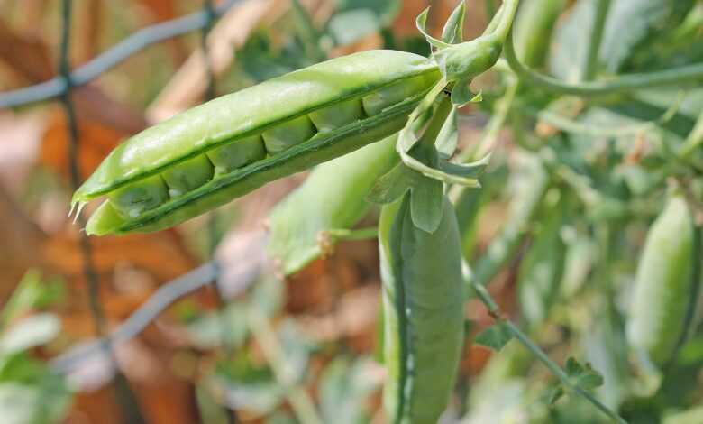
* **the green leaf near (577,379) depth (from camera):** 33.5 centimeters
* **the open pea pod near (253,140) range from camera:** 28.1 centimeters
* **the surface at (663,36) range from camera:** 44.4 centimeters
* **farther-by the surface at (683,120) vs the surface at (292,164):** 14.5 centimeters
* **distance between the open pea pod near (253,140) and the green leaf near (577,379):** 10.6 centimeters
* **viewer distance to the surface at (112,213):** 29.1 centimeters
